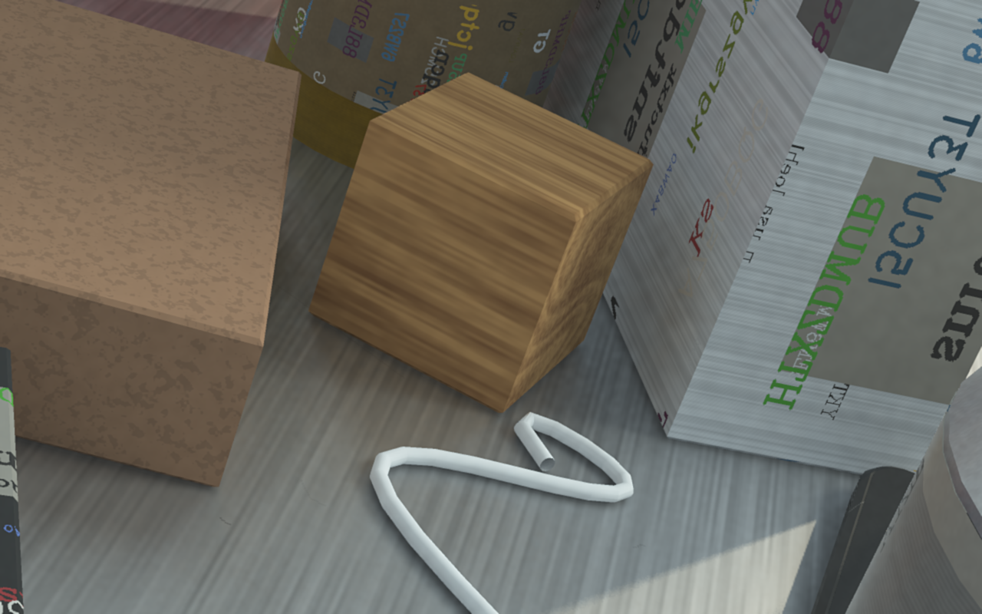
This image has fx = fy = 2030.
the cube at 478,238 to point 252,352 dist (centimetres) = 6.7
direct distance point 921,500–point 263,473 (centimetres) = 19.8
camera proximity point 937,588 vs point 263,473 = point 937,588
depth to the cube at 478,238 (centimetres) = 37.0
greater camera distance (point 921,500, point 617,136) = point 617,136
